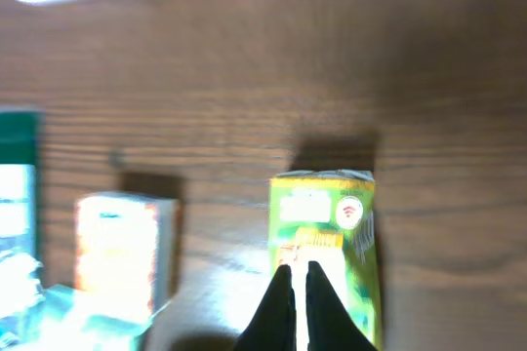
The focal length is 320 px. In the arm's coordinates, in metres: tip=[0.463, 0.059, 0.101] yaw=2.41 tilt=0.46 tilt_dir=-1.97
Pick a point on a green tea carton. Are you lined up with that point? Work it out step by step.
Green tea carton: pixel (320, 200)
Going straight down, the gripper lands at: (313, 246)
Error right in the image ≈ 0.003 m
Error up in the image ≈ 0.023 m
Image right, in the arm's axes = (cos(yaw), sin(yaw)) = (cos(2.41), sin(2.41)) = (-0.744, 0.668)
Image up, in the arm's axes = (-sin(yaw), cos(yaw)) = (-0.668, -0.744)
Move = error right × image right + error up × image up = 0.003 × (-0.744, 0.668) + 0.023 × (-0.668, -0.744) = (-0.018, -0.015) m
New position = tip + move = (0.463, 0.059) + (-0.018, -0.015) = (0.445, 0.044) m
Length of the move = √((-0.018)² + (-0.015)²) = 0.023 m
Lined up (within 0.02 m)? 0.023 ≥ 0.02, so no
